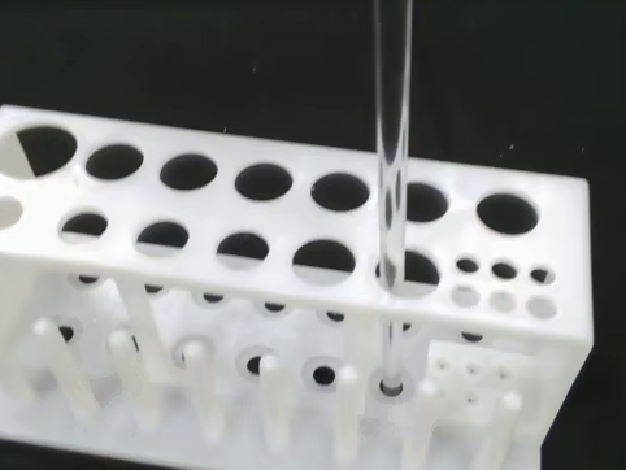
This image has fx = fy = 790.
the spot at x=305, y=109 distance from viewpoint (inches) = 17.4
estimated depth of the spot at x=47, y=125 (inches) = 12.3
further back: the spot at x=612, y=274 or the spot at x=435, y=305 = spot at x=612, y=274
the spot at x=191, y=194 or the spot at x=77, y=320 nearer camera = spot at x=191, y=194
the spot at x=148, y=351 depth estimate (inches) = 12.2
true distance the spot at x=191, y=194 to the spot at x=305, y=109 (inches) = 6.7
